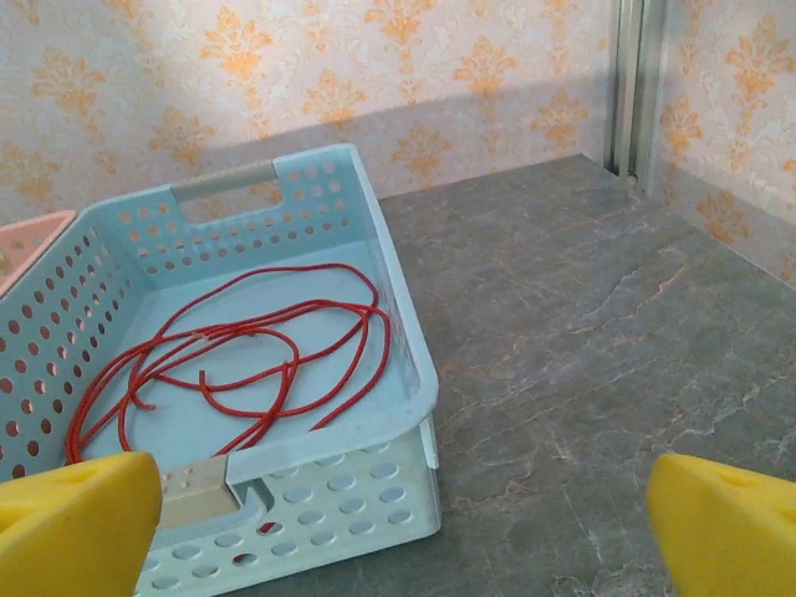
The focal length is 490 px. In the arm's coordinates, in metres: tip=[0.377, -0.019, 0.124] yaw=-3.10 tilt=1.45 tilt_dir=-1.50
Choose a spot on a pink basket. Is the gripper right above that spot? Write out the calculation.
Pink basket: pixel (26, 239)
Spot straight below the gripper: below the picture
Gap right in the picture ≈ -0.287 m
Gap up in the picture ≈ 0.260 m
Picture right, in the arm's axes = (cos(yaw), sin(yaw)) = (cos(-3.10), sin(-3.10)) = (-0.999, -0.042)
Picture up, in the arm's axes = (-sin(yaw), cos(yaw)) = (0.042, -0.999)
Move = gap right × picture right + gap up × picture up = -0.287 × (-0.999, -0.042) + 0.260 × (0.042, -0.999) = (0.298, -0.248) m
Target = tip + move = (0.377, -0.019) + (0.298, -0.248) = (0.675, -0.267) m
Distance to move = √(0.298² + (-0.248)²) = 0.388 m
Lined up (within 0.02 m)? 0.388 ≥ 0.02, so no
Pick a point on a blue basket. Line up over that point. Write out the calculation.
Blue basket: pixel (131, 260)
Spot straight below the gripper: below the picture
Gap right in the picture ≈ -0.234 m
Gap up in the picture ≈ 0.279 m
Picture right, in the arm's axes = (cos(yaw), sin(yaw)) = (cos(-3.10), sin(-3.10)) = (-0.999, -0.042)
Picture up, in the arm's axes = (-sin(yaw), cos(yaw)) = (0.042, -0.999)
Move = gap right × picture right + gap up × picture up = -0.234 × (-0.999, -0.042) + 0.279 × (0.042, -0.999) = (0.245, -0.269) m
Target = tip + move = (0.377, -0.019) + (0.245, -0.269) = (0.622, -0.288) m
Distance to move = √(0.245² + (-0.269)²) = 0.364 m
Lined up already (within 0.02 m)? 0.364 ≥ 0.02, so no
